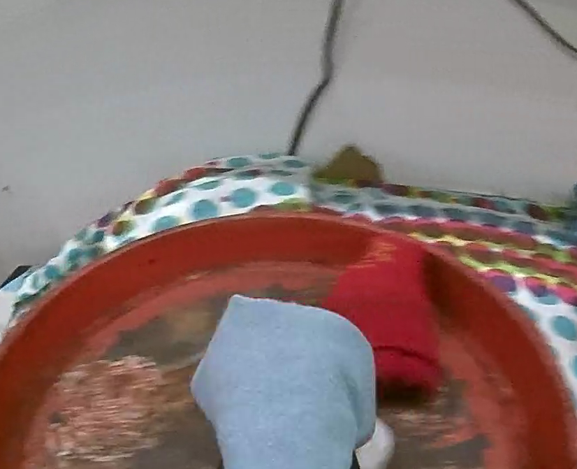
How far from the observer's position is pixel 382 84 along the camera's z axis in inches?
15.56

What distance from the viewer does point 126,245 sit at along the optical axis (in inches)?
11.60

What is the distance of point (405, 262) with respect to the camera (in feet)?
0.79

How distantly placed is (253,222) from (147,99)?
0.24m

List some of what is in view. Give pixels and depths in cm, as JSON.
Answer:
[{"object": "red tray", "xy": [538, 351], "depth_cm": 19.4}]

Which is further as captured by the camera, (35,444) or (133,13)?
(133,13)

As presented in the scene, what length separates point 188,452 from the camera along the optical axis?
0.19 meters

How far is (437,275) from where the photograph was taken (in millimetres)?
265

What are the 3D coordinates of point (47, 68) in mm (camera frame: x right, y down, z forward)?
(-290, -225, 448)

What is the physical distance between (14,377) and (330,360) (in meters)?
0.21

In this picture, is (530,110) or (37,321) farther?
(530,110)

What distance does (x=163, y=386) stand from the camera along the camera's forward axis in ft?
0.76

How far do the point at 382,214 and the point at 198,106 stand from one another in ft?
0.74

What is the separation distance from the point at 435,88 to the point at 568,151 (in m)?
0.15

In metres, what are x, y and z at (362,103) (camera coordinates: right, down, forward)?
(0.072, -0.132, 0.411)

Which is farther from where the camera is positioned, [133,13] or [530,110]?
[133,13]

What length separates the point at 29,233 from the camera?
23.97 inches

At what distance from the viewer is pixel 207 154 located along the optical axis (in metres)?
0.48
